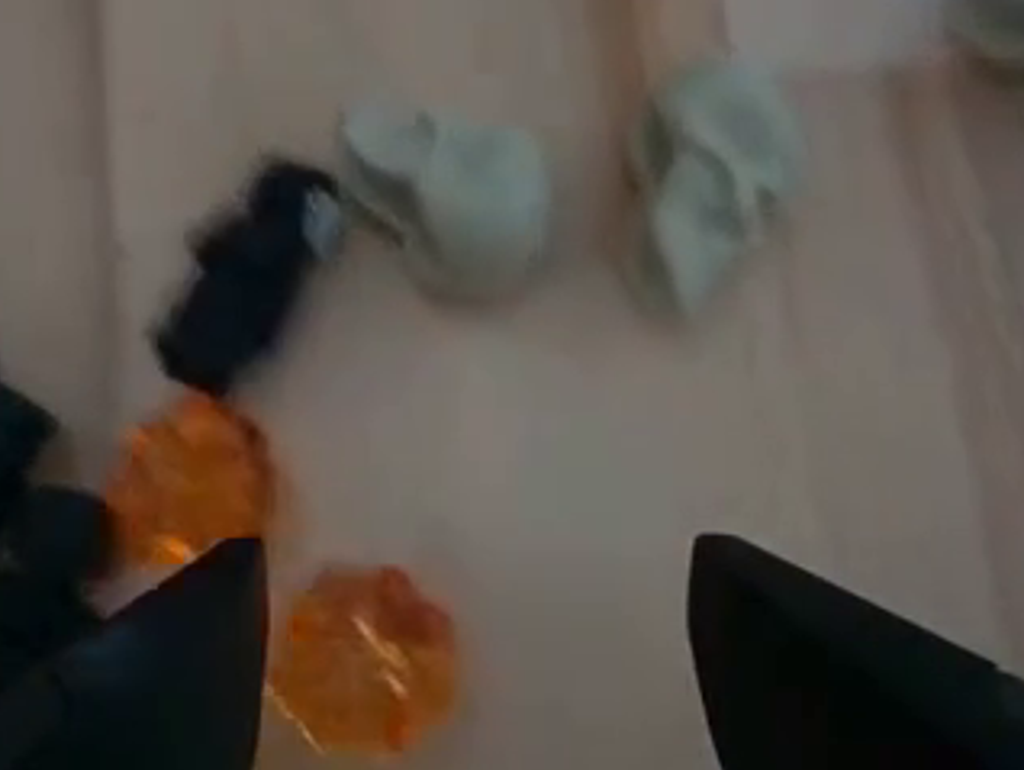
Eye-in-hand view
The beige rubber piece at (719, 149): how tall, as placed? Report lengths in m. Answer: 0.016 m
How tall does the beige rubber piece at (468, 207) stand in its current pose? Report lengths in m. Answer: 0.017 m
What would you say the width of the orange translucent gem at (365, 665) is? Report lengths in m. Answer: 0.022 m
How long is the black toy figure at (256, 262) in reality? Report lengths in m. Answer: 0.033 m
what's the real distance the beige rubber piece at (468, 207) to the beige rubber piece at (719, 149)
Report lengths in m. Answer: 0.033 m
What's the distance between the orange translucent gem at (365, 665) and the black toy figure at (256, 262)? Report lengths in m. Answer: 0.053 m
